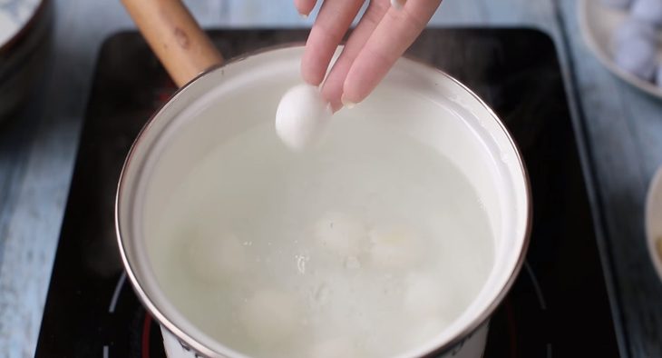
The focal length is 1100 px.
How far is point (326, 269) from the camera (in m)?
0.469
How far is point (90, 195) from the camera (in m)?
0.532
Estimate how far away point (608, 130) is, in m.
0.583
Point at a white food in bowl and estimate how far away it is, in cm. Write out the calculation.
Position in the image: (302, 116)
Endpoints: (294, 149), (309, 84)
Size in pixels = √((309 - 294)² + (149 - 84)²) = 67 px
Physical size ≈ 2.7 cm
Depth = focal length × physical size / size in pixels = 1100 × 2.7 / 67 = 44.3 cm
